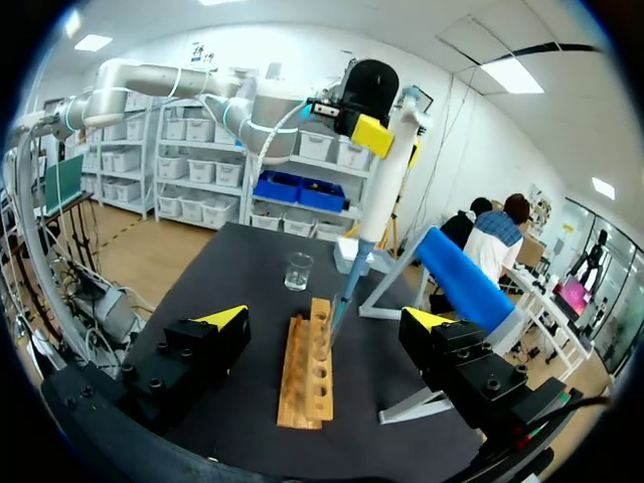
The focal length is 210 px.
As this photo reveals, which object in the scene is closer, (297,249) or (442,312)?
(297,249)

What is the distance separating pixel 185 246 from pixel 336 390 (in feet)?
6.539

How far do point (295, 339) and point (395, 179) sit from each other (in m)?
0.348

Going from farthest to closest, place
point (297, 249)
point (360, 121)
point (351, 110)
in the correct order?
point (297, 249) → point (351, 110) → point (360, 121)

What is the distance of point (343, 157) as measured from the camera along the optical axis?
71.03 inches

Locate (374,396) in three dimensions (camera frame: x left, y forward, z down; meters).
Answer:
(-0.089, 0.300, 0.296)

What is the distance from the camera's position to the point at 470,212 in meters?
1.444

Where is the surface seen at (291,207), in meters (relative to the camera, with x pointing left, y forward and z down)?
(0.392, 2.342, -0.314)

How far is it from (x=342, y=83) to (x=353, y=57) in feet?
7.979

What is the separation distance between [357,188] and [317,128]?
85.4 centimetres

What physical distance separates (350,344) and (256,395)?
0.229 m

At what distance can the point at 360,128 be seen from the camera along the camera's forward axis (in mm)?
169

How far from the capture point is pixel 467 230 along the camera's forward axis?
4.473ft

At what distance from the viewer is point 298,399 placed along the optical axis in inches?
10.37

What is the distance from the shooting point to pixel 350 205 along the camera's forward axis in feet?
7.145

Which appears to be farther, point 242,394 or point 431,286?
point 431,286

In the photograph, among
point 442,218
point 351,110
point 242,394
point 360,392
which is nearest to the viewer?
point 351,110

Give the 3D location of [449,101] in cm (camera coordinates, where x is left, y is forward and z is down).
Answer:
(-158.1, 198.5, -173.3)

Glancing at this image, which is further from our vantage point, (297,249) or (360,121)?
(297,249)

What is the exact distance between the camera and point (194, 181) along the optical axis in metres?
1.850

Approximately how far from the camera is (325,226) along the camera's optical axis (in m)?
2.268

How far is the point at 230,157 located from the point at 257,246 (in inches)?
76.41

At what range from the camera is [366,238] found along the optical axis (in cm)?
19.4
